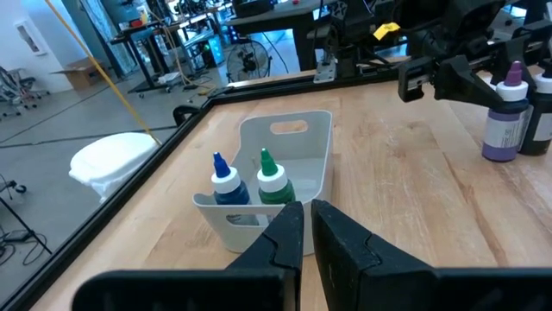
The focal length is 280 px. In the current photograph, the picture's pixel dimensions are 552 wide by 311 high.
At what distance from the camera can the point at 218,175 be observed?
0.924 feet

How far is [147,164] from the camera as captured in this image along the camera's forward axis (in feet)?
1.811

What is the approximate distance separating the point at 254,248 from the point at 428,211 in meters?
0.310

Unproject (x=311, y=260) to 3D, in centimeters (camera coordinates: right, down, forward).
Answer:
(3.6, 10.9, 30.1)

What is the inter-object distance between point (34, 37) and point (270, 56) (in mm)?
4070

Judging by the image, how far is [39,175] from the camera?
2633 millimetres

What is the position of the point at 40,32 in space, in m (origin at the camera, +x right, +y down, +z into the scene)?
(-3.805, -2.031, 4.439)

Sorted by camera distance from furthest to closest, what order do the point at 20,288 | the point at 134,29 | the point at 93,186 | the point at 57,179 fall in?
the point at 134,29, the point at 57,179, the point at 93,186, the point at 20,288

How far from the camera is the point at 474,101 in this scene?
33.4 centimetres

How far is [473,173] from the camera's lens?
352 mm

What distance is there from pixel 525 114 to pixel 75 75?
238.92 inches

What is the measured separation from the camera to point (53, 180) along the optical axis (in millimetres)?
2486

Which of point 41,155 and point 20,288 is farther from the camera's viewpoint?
point 41,155

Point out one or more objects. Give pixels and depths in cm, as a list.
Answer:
- green-tipped bottle (272, 176): 26.6 cm
- blue-tipped bottle (225, 182): 27.7 cm

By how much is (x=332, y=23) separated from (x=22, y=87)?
19.788 ft

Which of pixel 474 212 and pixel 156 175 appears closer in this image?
pixel 474 212

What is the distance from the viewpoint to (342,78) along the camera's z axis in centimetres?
70.3

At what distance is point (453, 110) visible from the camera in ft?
1.615
